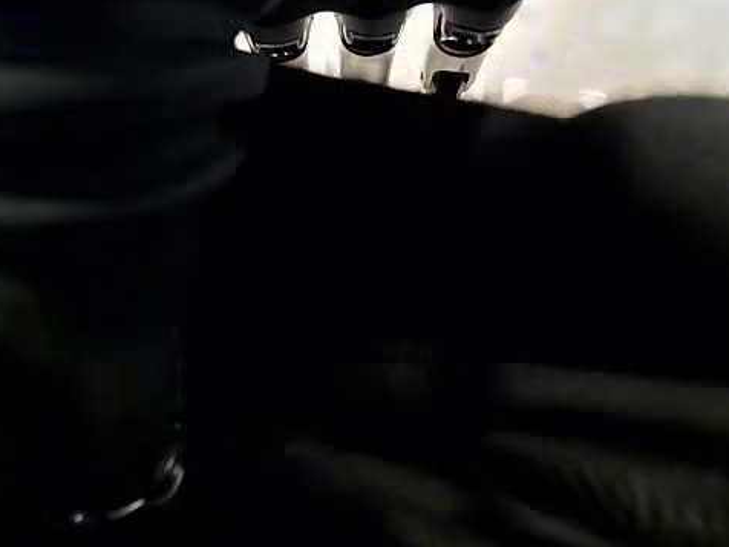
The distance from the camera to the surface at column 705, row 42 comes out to 17.1 cm.
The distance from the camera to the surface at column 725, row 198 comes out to 18.6 cm.
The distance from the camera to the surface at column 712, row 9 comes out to 16.7 cm.
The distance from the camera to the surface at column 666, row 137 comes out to 18.2 cm.
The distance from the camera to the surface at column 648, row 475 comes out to 15.1 cm.
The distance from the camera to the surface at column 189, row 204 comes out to 7.1 cm.
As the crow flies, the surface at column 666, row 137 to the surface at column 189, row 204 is 17.6 cm.
